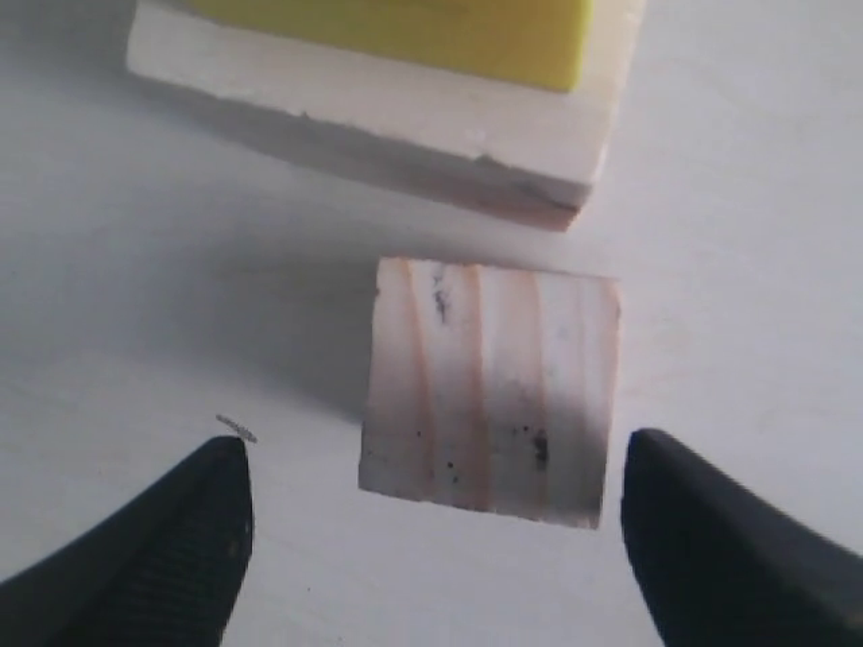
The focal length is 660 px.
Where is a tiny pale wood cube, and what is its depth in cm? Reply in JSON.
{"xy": [495, 360], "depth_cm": 13.3}
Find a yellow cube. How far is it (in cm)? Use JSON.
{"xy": [519, 41], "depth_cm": 8.5}
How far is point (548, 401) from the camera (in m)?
0.132
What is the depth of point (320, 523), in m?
0.191
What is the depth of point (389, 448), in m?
0.137
